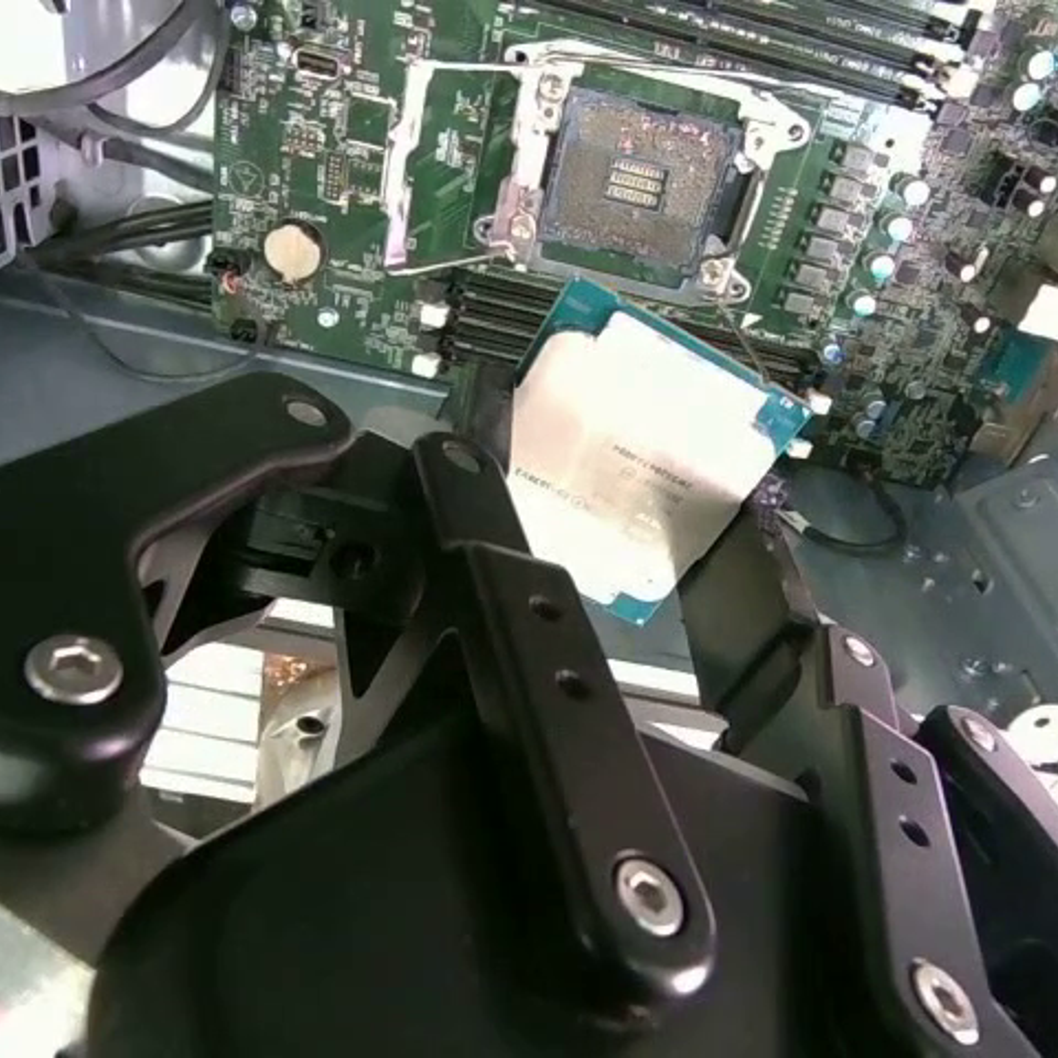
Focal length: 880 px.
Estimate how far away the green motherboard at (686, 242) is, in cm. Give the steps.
Actual size ≈ 29.5 cm
Edge pixels: (217, 242), (1041, 242)
Size in the image = 1041 - 217 = 824 px
Distance = focal length × actual size / size in the image = 880 × 29.5 / 824 = 31.5 cm
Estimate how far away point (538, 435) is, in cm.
14.1
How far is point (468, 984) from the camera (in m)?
0.058
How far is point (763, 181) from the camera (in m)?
0.293
